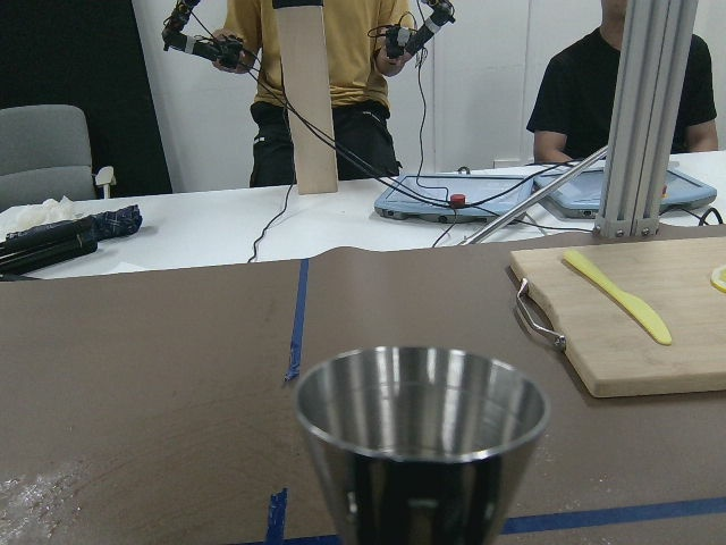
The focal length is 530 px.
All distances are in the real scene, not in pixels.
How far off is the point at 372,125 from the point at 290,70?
1.340 feet

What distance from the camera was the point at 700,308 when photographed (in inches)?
18.23

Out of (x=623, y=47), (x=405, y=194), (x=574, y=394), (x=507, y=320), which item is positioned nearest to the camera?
(x=574, y=394)

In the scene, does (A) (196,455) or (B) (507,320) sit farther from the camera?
(B) (507,320)

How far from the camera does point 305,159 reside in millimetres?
1197

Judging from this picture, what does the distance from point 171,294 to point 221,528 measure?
0.335m

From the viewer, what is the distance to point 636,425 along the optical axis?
366 mm

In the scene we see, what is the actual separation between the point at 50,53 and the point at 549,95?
187.1 centimetres

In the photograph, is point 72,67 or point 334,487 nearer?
point 334,487

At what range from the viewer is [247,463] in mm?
358

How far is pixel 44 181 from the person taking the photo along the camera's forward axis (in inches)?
82.60

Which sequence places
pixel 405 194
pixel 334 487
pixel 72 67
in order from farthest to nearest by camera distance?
pixel 72 67
pixel 405 194
pixel 334 487

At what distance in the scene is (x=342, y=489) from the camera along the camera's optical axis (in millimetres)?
190

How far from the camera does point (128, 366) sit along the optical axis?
0.472 metres

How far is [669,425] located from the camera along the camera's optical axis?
0.364m

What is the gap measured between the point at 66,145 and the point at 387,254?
77.77 inches

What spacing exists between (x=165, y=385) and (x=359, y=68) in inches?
51.08

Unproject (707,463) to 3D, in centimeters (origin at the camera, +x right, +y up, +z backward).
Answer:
(21.7, -11.9, -33.2)

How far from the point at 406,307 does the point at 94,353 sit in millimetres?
300

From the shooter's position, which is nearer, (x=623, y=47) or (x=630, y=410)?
(x=630, y=410)

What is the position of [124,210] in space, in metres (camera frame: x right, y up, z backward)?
(-0.480, 0.130, -1.058)

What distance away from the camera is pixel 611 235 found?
2.073 feet

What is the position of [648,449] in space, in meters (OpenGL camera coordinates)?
(0.187, -0.114, -0.346)
